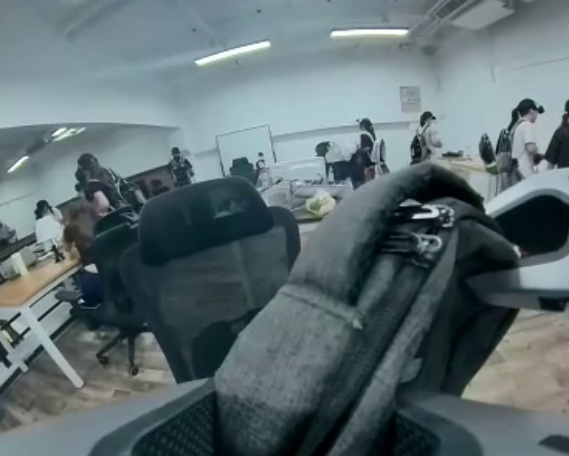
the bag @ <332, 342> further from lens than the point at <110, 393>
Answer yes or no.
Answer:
No.
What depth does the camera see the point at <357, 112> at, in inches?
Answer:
About 201.6 inches.
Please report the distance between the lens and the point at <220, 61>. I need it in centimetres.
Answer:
About 476.7 centimetres.
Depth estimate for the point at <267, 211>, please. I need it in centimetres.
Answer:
About 70.2 centimetres.
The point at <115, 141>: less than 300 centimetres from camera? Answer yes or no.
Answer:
No.
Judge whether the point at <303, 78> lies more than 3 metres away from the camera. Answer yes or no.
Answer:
Yes.
